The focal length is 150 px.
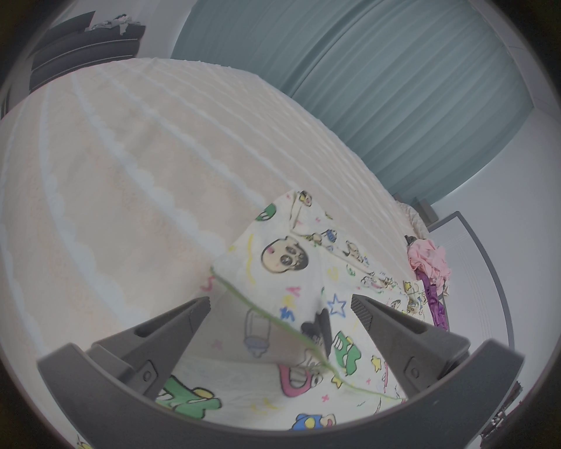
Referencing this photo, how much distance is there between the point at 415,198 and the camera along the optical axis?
4.160ft

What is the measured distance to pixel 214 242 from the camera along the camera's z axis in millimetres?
116

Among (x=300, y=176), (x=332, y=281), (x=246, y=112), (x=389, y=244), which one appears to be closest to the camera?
(x=332, y=281)

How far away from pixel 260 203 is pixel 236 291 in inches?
3.82

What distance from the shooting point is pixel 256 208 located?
6.30 inches

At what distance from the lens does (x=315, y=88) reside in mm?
930

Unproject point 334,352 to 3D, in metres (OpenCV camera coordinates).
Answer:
(0.052, 0.122, 0.112)

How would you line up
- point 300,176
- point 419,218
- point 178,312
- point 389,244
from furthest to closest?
point 419,218 > point 389,244 > point 300,176 > point 178,312

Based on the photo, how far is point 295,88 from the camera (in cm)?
96.8

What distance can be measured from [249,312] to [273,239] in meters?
0.070

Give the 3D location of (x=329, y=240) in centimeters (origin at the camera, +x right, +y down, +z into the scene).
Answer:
(6.4, 2.0, 18.7)

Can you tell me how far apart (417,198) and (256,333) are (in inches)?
75.30

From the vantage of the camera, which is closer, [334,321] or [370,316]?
[370,316]

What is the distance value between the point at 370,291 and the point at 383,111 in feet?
4.507

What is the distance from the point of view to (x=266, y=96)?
49.7 cm

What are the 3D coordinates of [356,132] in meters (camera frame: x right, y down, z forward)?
(0.633, -0.757, 1.050)

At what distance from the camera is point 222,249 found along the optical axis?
0.383 feet

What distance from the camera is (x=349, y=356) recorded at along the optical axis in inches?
4.63

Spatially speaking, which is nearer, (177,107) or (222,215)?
(222,215)

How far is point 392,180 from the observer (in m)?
1.174

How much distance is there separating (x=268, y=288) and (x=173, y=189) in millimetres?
117

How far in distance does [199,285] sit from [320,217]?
0.164 meters

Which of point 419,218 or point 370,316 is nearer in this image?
point 370,316
